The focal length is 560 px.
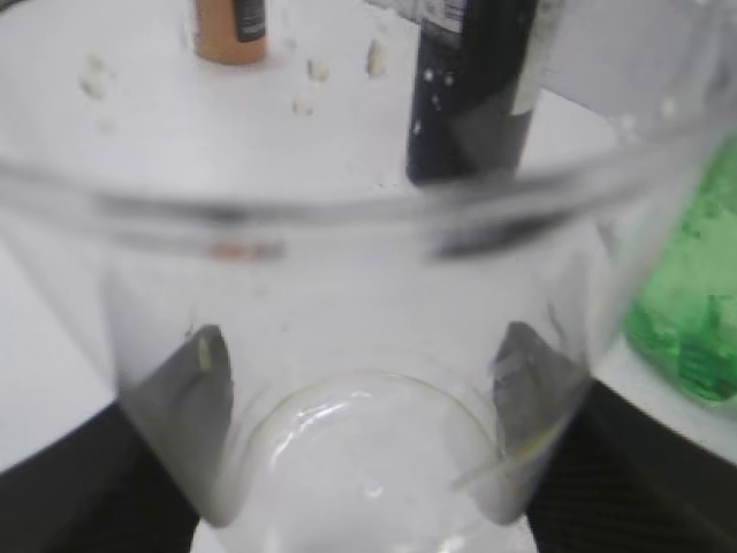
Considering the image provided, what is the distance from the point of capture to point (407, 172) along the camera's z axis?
29.1 cm

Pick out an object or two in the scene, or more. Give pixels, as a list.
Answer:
- cup [370, 230]

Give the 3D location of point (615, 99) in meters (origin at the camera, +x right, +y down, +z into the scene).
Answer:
(0.160, -0.102, 0.374)

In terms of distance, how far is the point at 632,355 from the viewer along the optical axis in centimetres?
20.8

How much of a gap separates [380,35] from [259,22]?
0.345 ft

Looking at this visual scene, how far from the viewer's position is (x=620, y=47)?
1.172 feet

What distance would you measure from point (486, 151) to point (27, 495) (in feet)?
0.754

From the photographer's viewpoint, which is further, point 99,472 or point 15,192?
point 15,192

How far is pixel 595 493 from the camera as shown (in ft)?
0.258

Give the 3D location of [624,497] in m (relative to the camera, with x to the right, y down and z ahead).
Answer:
(0.031, 0.030, 0.070)

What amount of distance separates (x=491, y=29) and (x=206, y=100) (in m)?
0.180

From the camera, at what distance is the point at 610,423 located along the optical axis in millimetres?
82

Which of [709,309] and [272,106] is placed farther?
[272,106]

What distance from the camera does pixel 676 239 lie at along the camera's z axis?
18.8cm

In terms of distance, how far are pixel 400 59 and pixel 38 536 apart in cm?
40.5

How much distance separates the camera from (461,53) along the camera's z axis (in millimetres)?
235

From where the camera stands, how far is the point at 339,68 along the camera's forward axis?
0.394 m

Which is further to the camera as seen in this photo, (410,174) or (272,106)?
(272,106)
